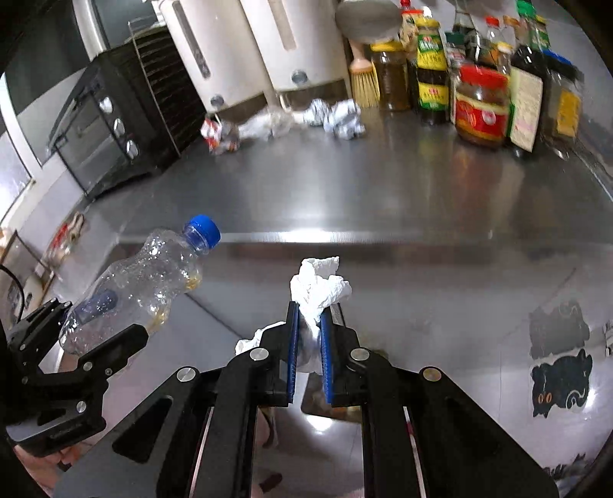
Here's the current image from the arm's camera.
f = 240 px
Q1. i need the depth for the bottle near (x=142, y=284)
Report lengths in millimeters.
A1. 128 mm

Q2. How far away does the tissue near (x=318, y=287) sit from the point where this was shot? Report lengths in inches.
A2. 4.6 in

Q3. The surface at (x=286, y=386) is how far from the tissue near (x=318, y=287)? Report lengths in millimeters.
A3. 59 mm

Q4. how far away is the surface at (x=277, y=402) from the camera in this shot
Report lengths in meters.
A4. 0.062 m

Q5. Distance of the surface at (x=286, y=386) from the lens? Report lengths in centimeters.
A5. 6.5 cm

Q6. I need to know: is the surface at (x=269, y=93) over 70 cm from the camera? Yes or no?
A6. no

